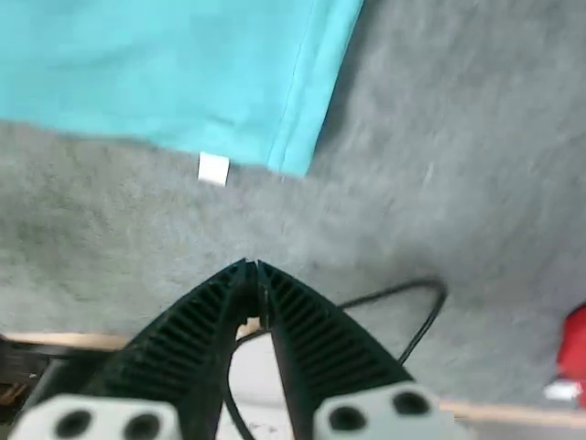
the surface at 15,196 range from camera:
23.0cm
which farther the surface at 287,160 or the surface at 395,340:
the surface at 395,340
the surface at 526,341 depth from viewpoint:
25.3cm
the surface at 240,166 camera distance:
20.9cm
